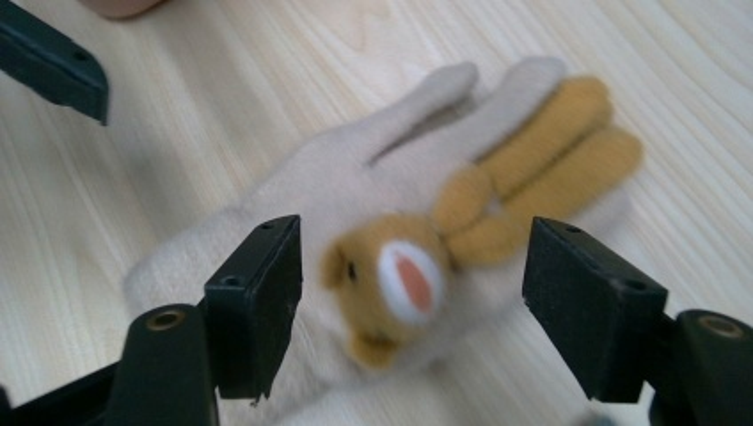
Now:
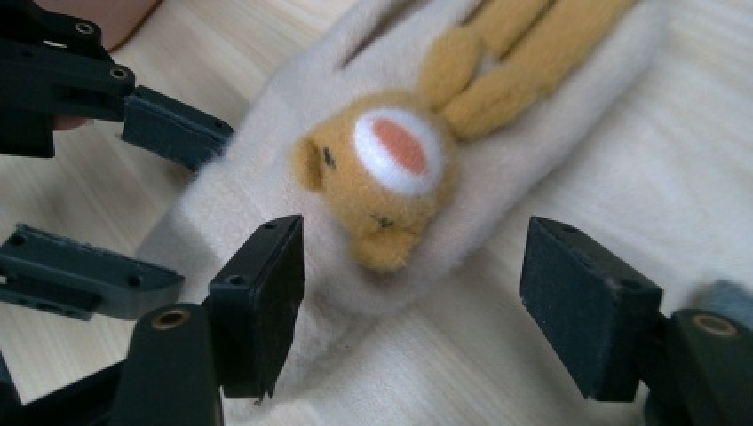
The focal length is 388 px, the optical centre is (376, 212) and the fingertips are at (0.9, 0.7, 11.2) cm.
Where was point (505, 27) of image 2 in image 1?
[512, 175]
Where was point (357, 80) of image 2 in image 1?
[383, 185]
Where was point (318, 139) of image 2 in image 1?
[346, 252]
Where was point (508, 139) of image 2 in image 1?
[489, 271]
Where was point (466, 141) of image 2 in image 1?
[460, 269]
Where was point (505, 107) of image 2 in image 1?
[497, 255]
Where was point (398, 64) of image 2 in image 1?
[420, 180]
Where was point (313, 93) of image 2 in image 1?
[341, 182]
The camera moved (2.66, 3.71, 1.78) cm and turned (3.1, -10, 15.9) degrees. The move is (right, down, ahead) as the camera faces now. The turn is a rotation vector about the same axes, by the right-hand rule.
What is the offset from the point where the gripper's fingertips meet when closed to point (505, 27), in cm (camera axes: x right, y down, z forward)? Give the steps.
Same point in image 1: (512, 175)
Lens distortion: small
Without the rotation = (512, 175) rotated by (-3.1, 10, -15.9) degrees = (578, 146)
Parallax in y = 146 - 27 = 119 px
Pixels from centre = 146 - 212 = -66 px
Depth = (focal length × move down - pixels from centre × move ahead) / parallax = (388 × 3.71 - (-66) × 1.78) / 119 = (1439.48 - (-117.48)) / 119 = 1556.96 / 119 = 13.1 cm
Right of the camera = (x - centre x) × depth / focal length = (505 - 376) × 13.1 / 388 = 4.4 cm
Down from the camera = (y - centre y) × depth / focal length = (27 - 212) × 13.1 / 388 = -6.2 cm
Offset = (right, down, depth) - fingertips = (4.4, -6.2, 13.1) - (0.9, 0.7, 11.2) = (3.5, -6.9, 1.9) cm
Between the fingers? no
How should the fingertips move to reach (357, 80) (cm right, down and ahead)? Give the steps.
Same point in image 1: (383, 185)
Lens distortion: small
Without the rotation = (383, 185) rotated by (-3.1, 10, -15.9) degrees = (446, 195)
Parallax in y = 195 - 80 = 115 px
Pixels from centre = 195 - 212 = -17 px
Depth = (focal length × move down - pixels from centre × move ahead) / parallax = (388 × 3.71 - (-17) × 1.78) / 115 = (1439.48 - (-30.26)) / 115 = 1469.74 / 115 = 12.8 cm
Right of the camera = (x - centre x) × depth / focal length = (357 - 376) × 12.8 / 388 = -0.6 cm
Down from the camera = (y - centre y) × depth / focal length = (80 - 212) × 12.8 / 388 = -4.4 cm
Offset = (right, down, depth) - fingertips = (-0.6, -4.4, 12.8) - (0.9, 0.7, 11.2) = (-1.5, -5.1, 1.6) cm
Between the fingers? no
